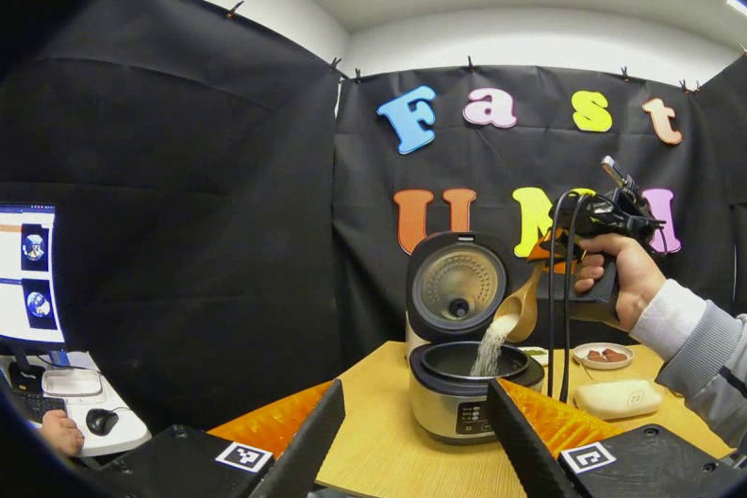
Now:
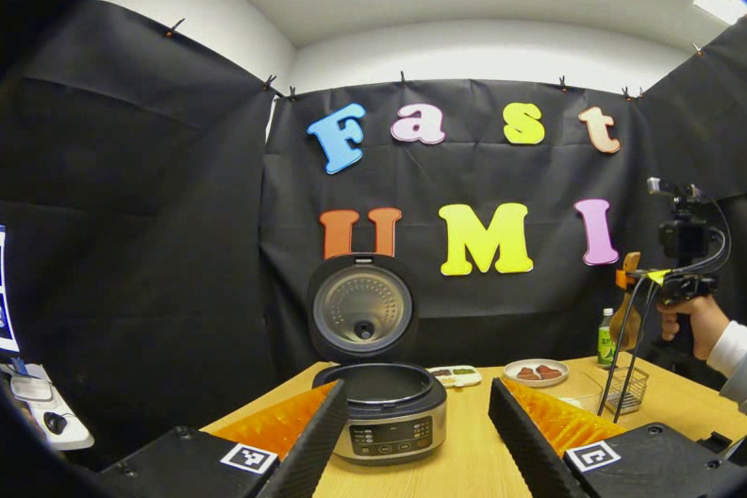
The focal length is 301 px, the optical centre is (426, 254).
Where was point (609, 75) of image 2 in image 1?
[668, 68]
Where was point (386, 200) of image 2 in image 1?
[460, 181]
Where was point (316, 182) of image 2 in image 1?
[389, 162]
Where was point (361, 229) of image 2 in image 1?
[436, 209]
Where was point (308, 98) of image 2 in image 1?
[375, 80]
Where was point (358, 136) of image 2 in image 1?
[430, 118]
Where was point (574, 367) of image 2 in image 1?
[639, 352]
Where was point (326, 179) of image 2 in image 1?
[399, 159]
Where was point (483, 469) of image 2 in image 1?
hidden
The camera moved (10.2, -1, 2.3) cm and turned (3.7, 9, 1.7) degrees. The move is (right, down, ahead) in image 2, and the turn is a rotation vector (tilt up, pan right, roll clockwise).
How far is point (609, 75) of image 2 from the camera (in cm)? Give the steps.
Match in image 1: (668, 68)
Lens distortion: too large to triangulate
Depth ≈ 115.7 cm
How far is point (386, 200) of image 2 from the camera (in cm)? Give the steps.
Match in image 1: (460, 181)
Lens distortion: too large to triangulate
Depth ≈ 109.8 cm
